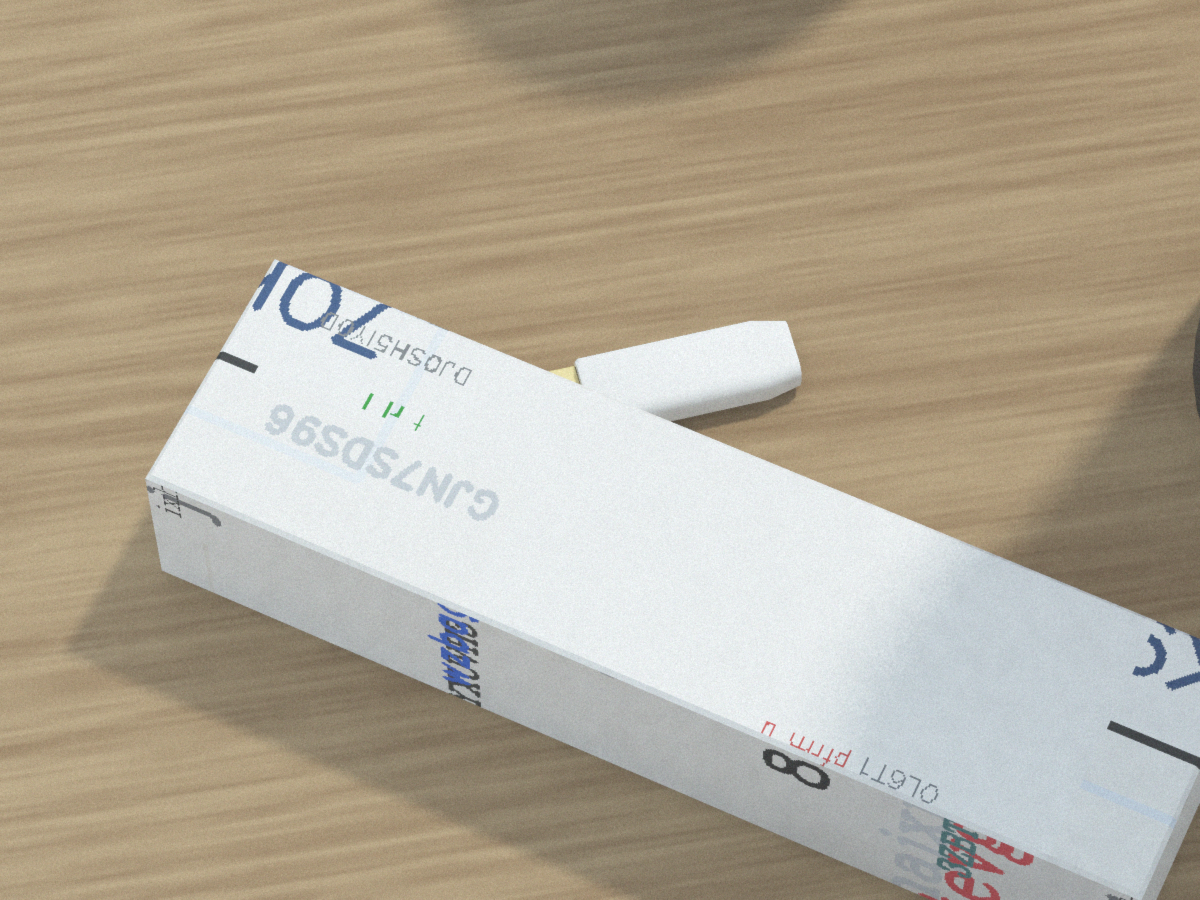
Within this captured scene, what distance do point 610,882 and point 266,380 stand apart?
0.104 meters

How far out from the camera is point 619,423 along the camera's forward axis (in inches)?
30.84

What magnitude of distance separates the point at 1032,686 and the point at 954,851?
3.0cm

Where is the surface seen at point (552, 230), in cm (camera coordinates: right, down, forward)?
(-0.9, -4.0, 84.4)

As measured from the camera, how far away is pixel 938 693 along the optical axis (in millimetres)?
759

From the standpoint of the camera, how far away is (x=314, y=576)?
0.781m

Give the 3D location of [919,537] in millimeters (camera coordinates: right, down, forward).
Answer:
(54, 15, 773)

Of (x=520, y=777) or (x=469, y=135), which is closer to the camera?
(x=520, y=777)

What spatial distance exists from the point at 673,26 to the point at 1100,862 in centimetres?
20.2

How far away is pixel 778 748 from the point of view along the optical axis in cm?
75.5

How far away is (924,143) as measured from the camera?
2.798 feet

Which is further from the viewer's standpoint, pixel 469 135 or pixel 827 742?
pixel 469 135

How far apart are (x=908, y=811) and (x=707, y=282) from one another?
5.03 inches

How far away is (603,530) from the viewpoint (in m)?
0.773

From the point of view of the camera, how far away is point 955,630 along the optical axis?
0.764 m

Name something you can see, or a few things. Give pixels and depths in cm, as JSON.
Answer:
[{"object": "plug", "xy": [696, 370], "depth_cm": 81.9}]

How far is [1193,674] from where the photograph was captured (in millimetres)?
760
